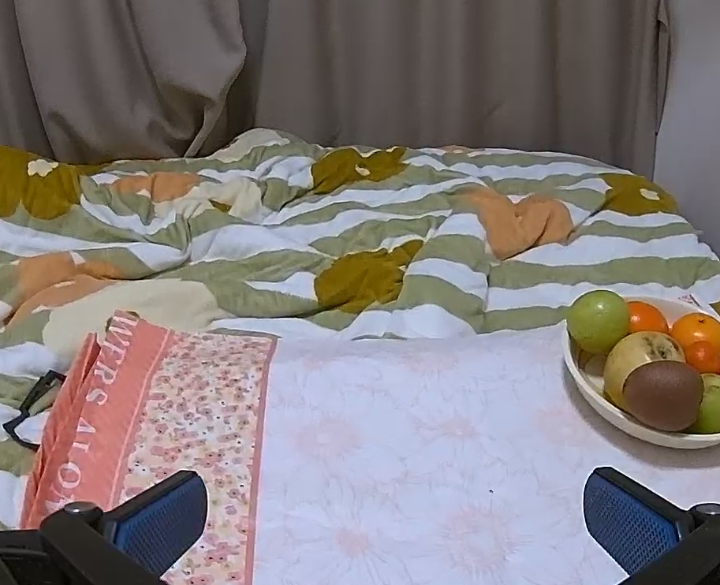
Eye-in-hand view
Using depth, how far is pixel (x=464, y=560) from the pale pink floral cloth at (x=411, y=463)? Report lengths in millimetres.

About 93 millimetres.

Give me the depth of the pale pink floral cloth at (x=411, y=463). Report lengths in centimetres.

Looks like 42.8 centimetres.

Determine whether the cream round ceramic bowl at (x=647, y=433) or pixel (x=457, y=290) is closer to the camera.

Should be the cream round ceramic bowl at (x=647, y=433).

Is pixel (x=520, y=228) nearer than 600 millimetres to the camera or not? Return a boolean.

false

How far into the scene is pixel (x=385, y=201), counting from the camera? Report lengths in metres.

It's roughly 1.211 metres from the lens.

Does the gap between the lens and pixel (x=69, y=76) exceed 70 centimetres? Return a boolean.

true

